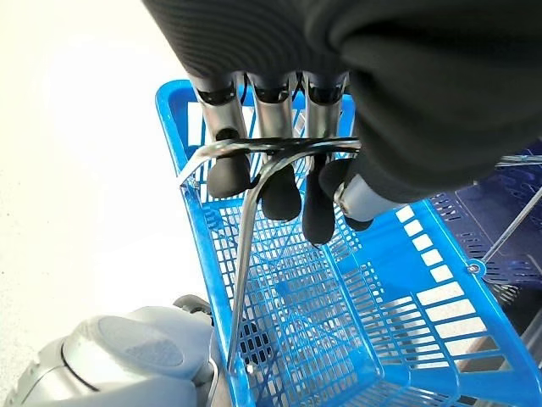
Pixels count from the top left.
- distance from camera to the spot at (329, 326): 44.9 centimetres.
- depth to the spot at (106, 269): 55.6 centimetres.
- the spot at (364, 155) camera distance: 8.1 centimetres.
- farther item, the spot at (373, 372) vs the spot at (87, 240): The spot at (87, 240).
